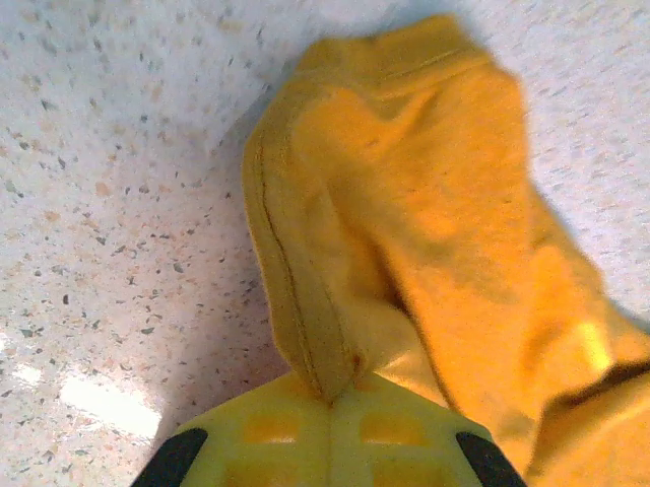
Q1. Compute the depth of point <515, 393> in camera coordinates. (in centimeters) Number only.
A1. 20.4

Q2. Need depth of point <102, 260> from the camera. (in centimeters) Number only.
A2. 13.4

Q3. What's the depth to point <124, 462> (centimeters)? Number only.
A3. 15.1

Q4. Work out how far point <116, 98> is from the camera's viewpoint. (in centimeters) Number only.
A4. 12.5

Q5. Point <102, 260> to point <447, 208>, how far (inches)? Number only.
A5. 5.4

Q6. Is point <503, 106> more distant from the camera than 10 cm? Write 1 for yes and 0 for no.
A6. 1

